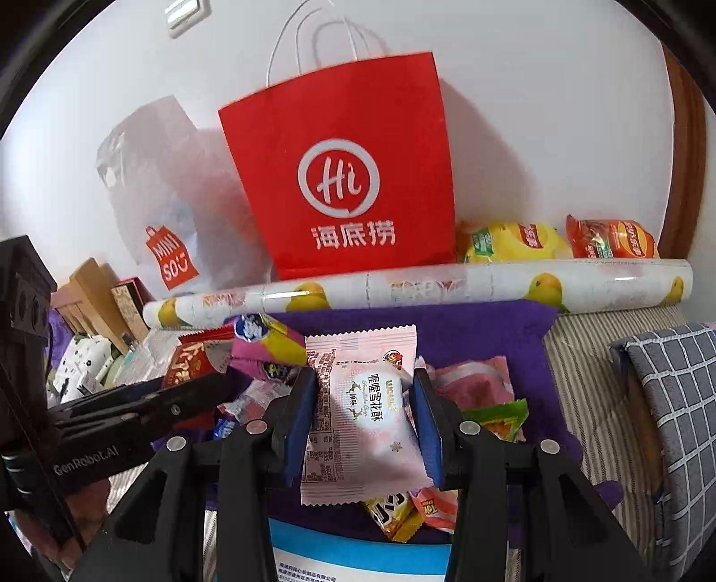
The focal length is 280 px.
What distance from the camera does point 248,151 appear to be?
241 mm

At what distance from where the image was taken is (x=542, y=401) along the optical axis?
0.166 metres

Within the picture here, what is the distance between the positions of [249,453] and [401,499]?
11.0cm

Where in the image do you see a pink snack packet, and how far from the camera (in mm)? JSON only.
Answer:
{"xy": [363, 412], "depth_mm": 102}

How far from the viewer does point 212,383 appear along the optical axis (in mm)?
130

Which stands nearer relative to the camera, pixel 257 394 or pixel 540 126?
pixel 257 394

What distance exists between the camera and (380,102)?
0.644 ft

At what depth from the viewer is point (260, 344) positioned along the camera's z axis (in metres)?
0.223

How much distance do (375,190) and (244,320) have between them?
0.176 meters

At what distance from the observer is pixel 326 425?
105mm

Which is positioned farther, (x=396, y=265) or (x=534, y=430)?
(x=396, y=265)

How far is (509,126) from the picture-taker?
0.270 m

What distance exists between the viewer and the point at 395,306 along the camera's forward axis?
10.66 inches

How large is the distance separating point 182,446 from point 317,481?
0.056 metres

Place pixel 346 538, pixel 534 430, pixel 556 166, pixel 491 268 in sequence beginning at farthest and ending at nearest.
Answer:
pixel 556 166 > pixel 491 268 > pixel 534 430 > pixel 346 538

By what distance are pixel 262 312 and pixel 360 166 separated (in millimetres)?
191

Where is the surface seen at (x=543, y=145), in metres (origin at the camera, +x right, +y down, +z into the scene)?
(0.249, -0.221, 0.272)

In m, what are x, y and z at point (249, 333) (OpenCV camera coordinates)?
(-0.101, 0.025, 0.227)
